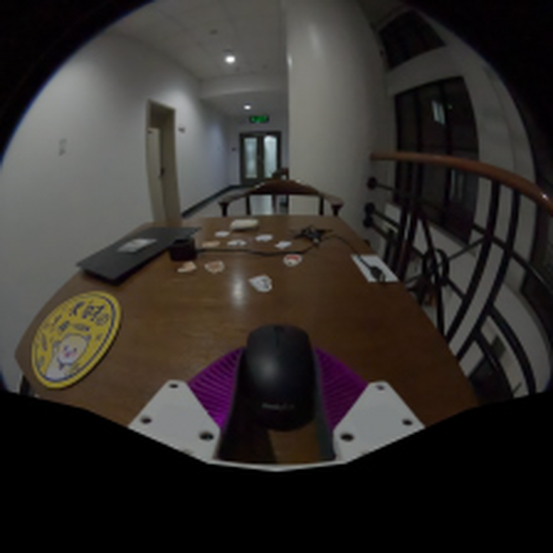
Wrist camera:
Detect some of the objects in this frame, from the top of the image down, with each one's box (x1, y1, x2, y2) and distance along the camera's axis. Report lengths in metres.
wooden chair: [220, 180, 343, 217]; 1.258 m
black laptop: [77, 227, 200, 284]; 0.380 m
black cable: [323, 235, 385, 281]; 0.339 m
black power adapter: [168, 237, 198, 262]; 0.392 m
sticker: [116, 239, 156, 252]; 0.453 m
sticker: [284, 254, 301, 267]; 0.396 m
white card: [353, 254, 397, 281]; 0.396 m
sticker: [205, 262, 225, 274]; 0.371 m
sticker: [249, 274, 272, 291]; 0.329 m
purple round mat: [188, 348, 368, 430]; 0.099 m

